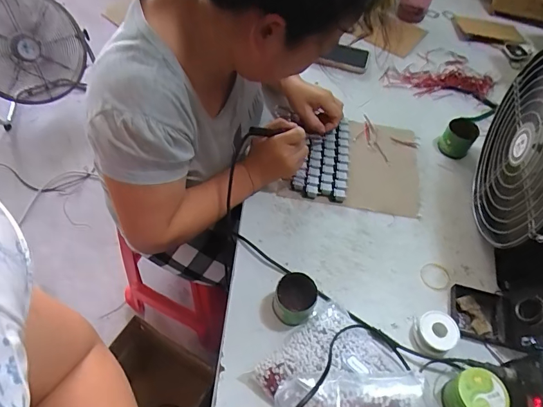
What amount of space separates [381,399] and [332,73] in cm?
66.8

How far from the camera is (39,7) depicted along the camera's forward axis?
5.343 feet

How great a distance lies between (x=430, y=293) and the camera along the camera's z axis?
0.593m

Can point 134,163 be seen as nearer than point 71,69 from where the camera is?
Yes

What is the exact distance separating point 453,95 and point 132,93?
0.679 meters

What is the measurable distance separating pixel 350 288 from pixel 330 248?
72 millimetres

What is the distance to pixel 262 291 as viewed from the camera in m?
0.575

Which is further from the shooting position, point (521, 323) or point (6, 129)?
point (6, 129)

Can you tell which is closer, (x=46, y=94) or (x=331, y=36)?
(x=331, y=36)

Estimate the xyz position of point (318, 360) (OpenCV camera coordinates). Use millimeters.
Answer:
(56, 188, 474)

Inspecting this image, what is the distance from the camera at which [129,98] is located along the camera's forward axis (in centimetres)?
49.7

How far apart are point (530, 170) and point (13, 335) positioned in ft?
1.912

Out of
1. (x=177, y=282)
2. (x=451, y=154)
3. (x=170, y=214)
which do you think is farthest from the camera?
(x=177, y=282)

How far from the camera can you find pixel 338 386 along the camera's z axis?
1.379ft

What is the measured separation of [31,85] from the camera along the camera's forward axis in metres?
1.725

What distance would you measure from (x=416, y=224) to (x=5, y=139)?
1.833 meters

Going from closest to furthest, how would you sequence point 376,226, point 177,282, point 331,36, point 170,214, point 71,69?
1. point 331,36
2. point 170,214
3. point 376,226
4. point 177,282
5. point 71,69

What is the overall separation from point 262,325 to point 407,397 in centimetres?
21.0

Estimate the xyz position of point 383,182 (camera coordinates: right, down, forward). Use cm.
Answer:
(20.1, -3.8, 71.7)

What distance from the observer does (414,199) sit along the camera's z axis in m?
0.714

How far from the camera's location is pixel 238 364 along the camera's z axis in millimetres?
514

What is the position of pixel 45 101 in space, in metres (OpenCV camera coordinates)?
(-1.016, -0.458, 1.787)

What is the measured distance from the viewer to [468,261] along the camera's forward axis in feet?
2.115
